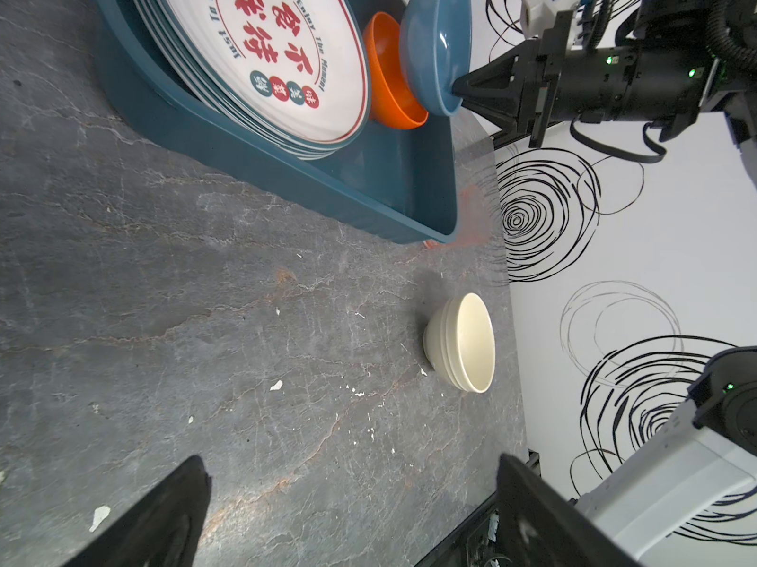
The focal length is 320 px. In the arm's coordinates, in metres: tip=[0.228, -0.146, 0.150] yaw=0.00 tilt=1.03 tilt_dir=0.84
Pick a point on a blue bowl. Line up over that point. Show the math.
Blue bowl: at (437, 20)
Where the gripper would land: (168, 421)
Error right in the image ≈ 0.131 m
Error up in the image ≈ 0.296 m
Image right, in the arm's axes = (cos(yaw), sin(yaw)) = (cos(0.00), sin(0.00)) = (1.000, 0.000)
Image up, in the arm's axes = (-sin(yaw), cos(yaw)) = (0.000, 1.000)
Move = error right × image right + error up × image up = 0.131 × (1.000, 0.000) + 0.296 × (0.000, 1.000) = (0.131, 0.296) m
Goal = tip + move = (0.228, -0.146) + (0.131, 0.296) = (0.359, 0.150) m
Distance to move = √(0.131² + 0.296²) = 0.324 m
Already lined up (within 0.02 m)? 0.324 ≥ 0.02, so no
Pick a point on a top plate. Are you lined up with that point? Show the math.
Top plate: at (298, 77)
Where the gripper would land: (168, 421)
Error right in the image ≈ 0.060 m
Error up in the image ≈ 0.252 m
Image right, in the arm's axes = (cos(yaw), sin(yaw)) = (cos(0.00), sin(0.00)) = (1.000, 0.000)
Image up, in the arm's axes = (-sin(yaw), cos(yaw)) = (0.000, 1.000)
Move = error right × image right + error up × image up = 0.060 × (1.000, 0.000) + 0.252 × (0.000, 1.000) = (0.060, 0.252) m
Goal = tip + move = (0.228, -0.146) + (0.060, 0.252) = (0.288, 0.106) m
Distance to move = √(0.060² + 0.252²) = 0.259 m
Lined up (within 0.02 m)? 0.259 ≥ 0.02, so no
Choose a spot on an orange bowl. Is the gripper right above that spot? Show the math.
Orange bowl: at (396, 109)
Where the gripper would land: (168, 421)
Error right in the image ≈ 0.165 m
Error up in the image ≈ 0.273 m
Image right, in the arm's axes = (cos(yaw), sin(yaw)) = (cos(0.00), sin(0.00)) = (1.000, 0.000)
Image up, in the arm's axes = (-sin(yaw), cos(yaw)) = (0.000, 1.000)
Move = error right × image right + error up × image up = 0.165 × (1.000, 0.000) + 0.273 × (0.000, 1.000) = (0.165, 0.273) m
Goal = tip + move = (0.228, -0.146) + (0.165, 0.273) = (0.393, 0.127) m
Distance to move = √(0.165² + 0.273²) = 0.319 m
Lined up (within 0.02 m)? 0.319 ≥ 0.02, so no
